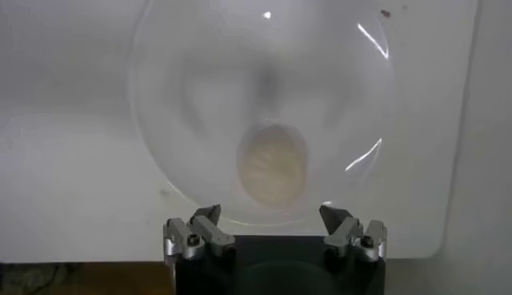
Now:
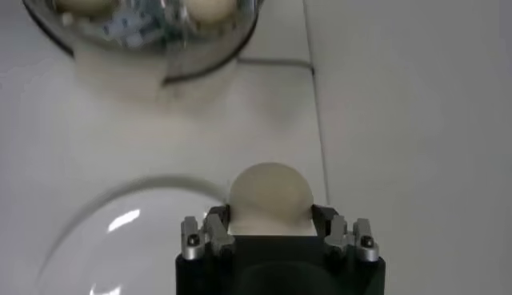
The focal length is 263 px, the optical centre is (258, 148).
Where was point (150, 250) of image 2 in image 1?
[258, 53]
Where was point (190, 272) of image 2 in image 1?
on the gripper
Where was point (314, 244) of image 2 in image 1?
on the gripper
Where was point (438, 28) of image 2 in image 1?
out of view
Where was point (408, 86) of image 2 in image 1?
out of view
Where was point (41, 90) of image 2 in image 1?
out of view
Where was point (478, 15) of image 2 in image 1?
out of view
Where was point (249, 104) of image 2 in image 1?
out of view
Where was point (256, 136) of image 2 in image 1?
out of view
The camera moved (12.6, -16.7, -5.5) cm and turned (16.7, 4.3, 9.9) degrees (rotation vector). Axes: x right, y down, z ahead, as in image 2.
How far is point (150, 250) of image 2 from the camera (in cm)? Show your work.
In image 1: (258, 53)
Lens distortion: small
Without the rotation = (258, 53) rotated by (-16.7, -4.3, -9.9) degrees = (230, 136)
Disparity in y = 136 − 250 = -114 px
Pixels from centre = 136 − 148 = -12 px
Depth = (focal length × move down − pixels from centre × move ahead) ÷ disparity = (263 × (-16.7) − (-12) × (-5.5)) ÷ (-114) = (-4392.1 − 66) ÷ (-114) = -4458.1 ÷ (-114) = 39.1 cm
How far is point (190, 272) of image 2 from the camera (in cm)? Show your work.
In image 1: it moves with the camera, so can't triangulate
Depth by eye ≈ 13.3 cm
